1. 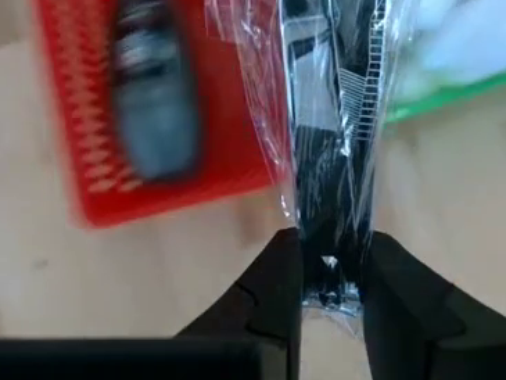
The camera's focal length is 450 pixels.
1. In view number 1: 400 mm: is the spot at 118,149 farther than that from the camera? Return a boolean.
false
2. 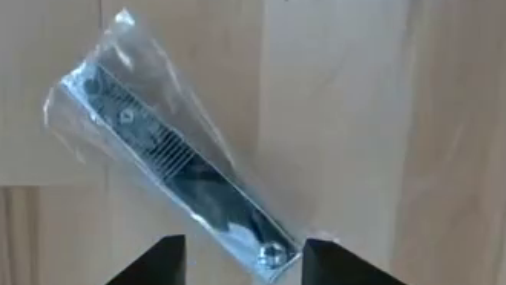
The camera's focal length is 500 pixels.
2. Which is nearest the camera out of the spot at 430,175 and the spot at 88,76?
the spot at 88,76
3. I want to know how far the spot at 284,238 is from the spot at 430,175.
48 mm
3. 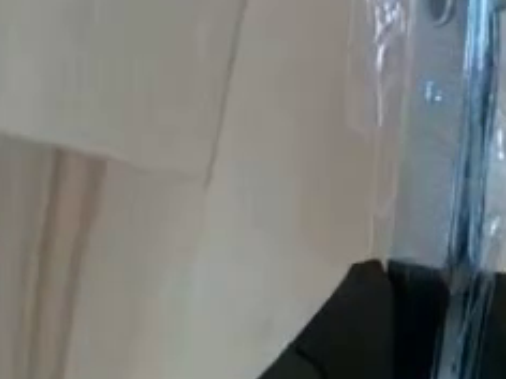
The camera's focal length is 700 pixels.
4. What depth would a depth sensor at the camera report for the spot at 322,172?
136 mm
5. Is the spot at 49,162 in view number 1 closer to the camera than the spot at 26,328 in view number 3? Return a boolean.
false
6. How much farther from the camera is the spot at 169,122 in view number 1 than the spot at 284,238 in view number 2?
65 mm
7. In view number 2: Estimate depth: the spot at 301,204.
151 mm
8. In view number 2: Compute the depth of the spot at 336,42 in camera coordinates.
141 mm
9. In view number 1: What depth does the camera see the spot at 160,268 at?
248 mm
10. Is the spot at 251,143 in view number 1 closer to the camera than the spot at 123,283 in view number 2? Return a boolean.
false
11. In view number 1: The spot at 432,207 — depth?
236 mm
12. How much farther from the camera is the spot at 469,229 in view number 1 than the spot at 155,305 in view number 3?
81 mm
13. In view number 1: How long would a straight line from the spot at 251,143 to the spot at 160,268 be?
83 mm
